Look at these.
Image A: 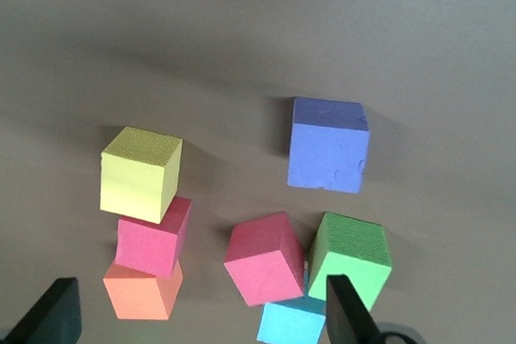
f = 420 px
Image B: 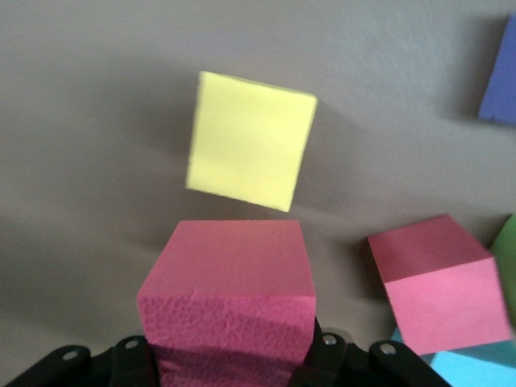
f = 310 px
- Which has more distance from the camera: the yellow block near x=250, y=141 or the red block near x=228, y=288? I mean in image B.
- My answer is the yellow block.
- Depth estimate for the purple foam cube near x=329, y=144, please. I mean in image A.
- That's 33 cm.
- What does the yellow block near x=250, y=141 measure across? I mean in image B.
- About 6 cm, judging by the image.
